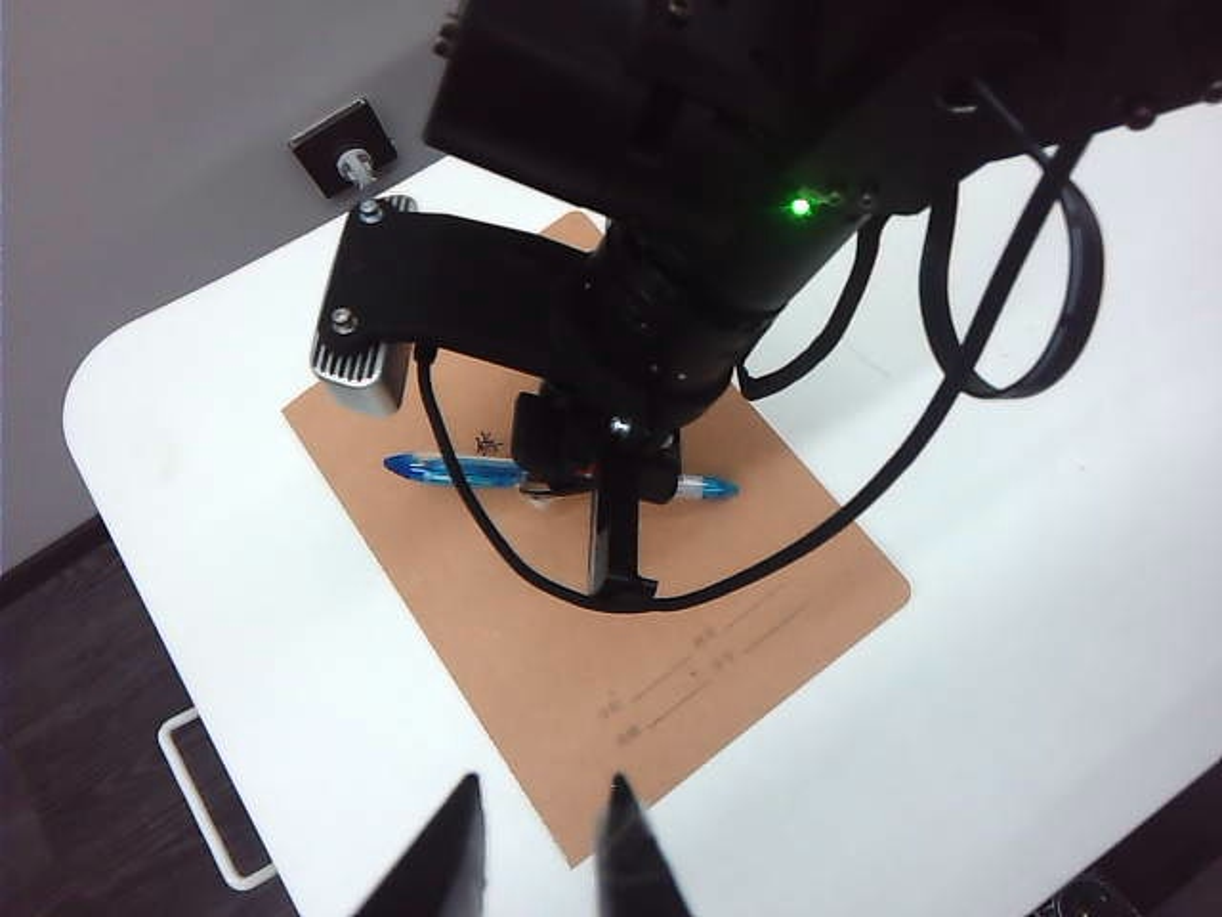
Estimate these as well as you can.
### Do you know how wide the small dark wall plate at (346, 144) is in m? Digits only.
0.089

